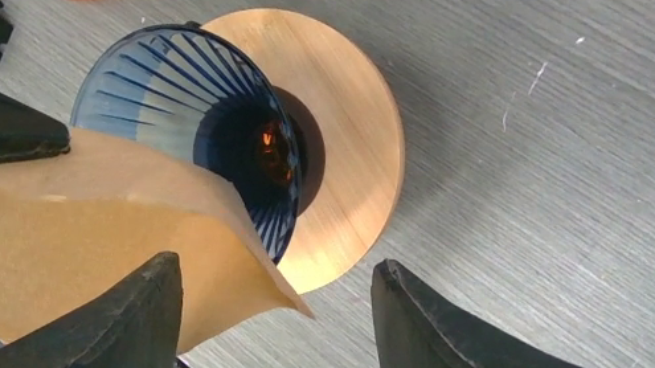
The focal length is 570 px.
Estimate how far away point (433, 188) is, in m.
0.307
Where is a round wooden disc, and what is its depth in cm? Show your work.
Pixel: (315, 65)
Edge pixels: (283, 11), (359, 259)
Size in pixels = √((359 - 283)² + (259 - 11)²) = 259 px
Physical size ≈ 10.3 cm
Depth = focal length · physical size / size in pixels = 570 · 10.3 / 259 = 22.7 cm
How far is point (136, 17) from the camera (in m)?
0.363
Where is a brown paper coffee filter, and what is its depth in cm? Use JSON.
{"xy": [35, 241], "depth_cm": 16.8}
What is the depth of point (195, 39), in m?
0.181
